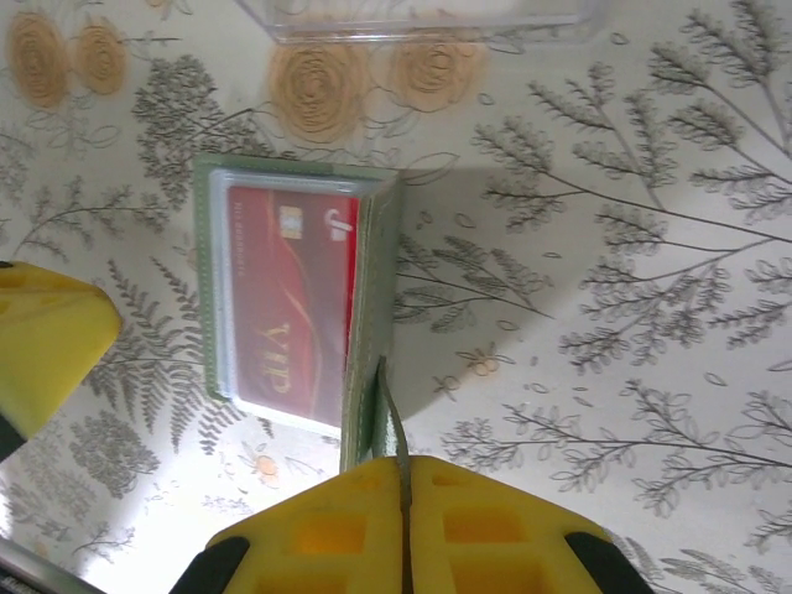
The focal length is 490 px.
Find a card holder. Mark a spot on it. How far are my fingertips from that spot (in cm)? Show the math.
Where the fingertips would meet: pixel (405, 480), depth ≈ 9.3 cm
Card holder: pixel (371, 285), depth ≈ 15.0 cm
Ahead = object depth - fingertip depth = 15.0 - 9.3 = 5.7 cm
Right of the fingertips ≈ -1.0 cm
Down from the fingertips ≈ -3.9 cm
Distance = √(ahead² + right² + down²) = √(5.7² + (-1.0)² + (-3.9)²) = 7.0 cm
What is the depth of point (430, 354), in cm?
17.4
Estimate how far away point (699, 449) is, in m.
0.145
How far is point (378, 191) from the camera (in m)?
0.147
